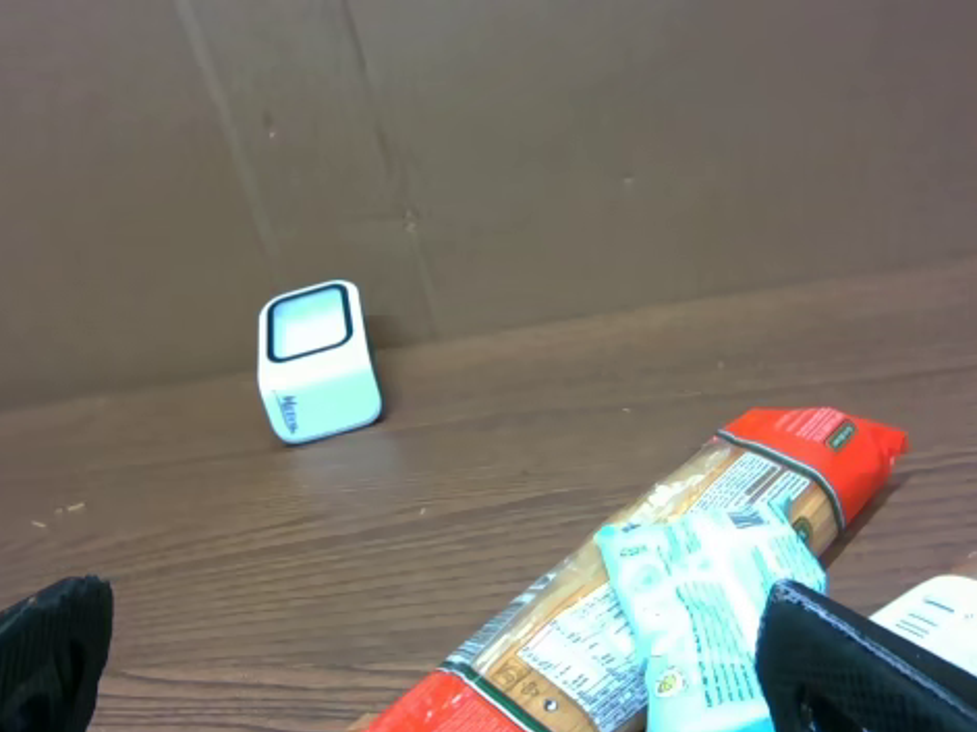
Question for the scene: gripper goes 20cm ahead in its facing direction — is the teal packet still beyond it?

no

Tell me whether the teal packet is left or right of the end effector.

right

